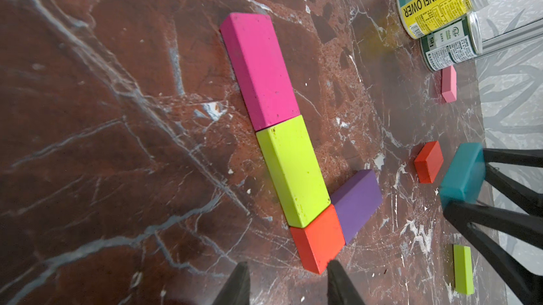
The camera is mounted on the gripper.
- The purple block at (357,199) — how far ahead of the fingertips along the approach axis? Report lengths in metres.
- I'd say 0.071 m.
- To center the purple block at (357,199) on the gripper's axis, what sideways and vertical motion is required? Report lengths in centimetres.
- To line the gripper up with the purple block at (357,199) in its own frame, it should move 5.2 cm to the right and 2.1 cm down.
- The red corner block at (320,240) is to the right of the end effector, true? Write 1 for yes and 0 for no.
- 1
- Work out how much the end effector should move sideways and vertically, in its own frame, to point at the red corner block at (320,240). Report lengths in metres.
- To line the gripper up with the red corner block at (320,240) in its own frame, it should move 0.020 m to the right and 0.023 m down.
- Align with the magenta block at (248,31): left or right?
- Left, no doubt.
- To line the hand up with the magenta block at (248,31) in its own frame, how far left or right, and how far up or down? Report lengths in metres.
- The sideways and vertical offset from the gripper's axis to the magenta block at (248,31) is 0.023 m to the left and 0.087 m up.
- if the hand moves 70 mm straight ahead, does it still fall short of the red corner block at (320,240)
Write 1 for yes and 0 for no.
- 0
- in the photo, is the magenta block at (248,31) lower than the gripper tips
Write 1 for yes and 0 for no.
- 0.
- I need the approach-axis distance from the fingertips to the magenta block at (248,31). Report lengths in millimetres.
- Still 74 mm.
